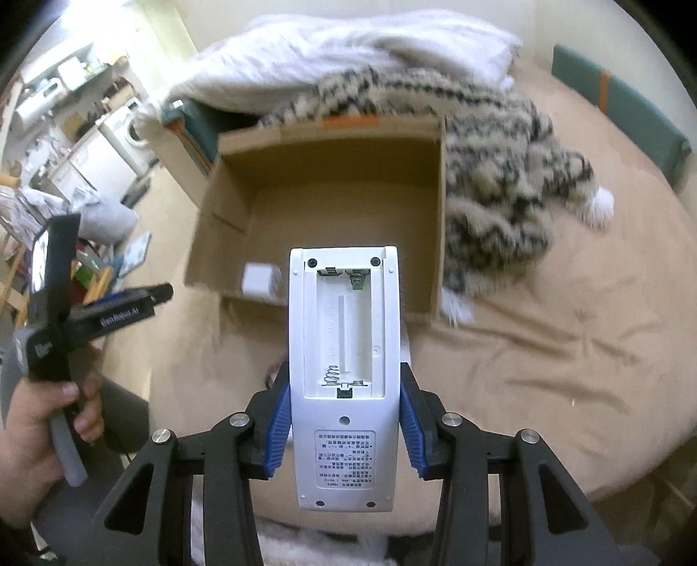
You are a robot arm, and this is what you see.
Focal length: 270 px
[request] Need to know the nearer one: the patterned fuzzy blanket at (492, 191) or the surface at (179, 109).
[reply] The nearer one is the patterned fuzzy blanket at (492, 191).
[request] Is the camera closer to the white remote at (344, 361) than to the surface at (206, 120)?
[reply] Yes
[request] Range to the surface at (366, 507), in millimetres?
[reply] The camera is 91 millimetres from the surface at (366, 507).
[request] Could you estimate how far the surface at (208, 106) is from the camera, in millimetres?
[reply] Roughly 460 millimetres.
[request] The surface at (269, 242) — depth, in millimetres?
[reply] Approximately 370 millimetres.
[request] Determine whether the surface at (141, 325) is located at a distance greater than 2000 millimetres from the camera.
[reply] No
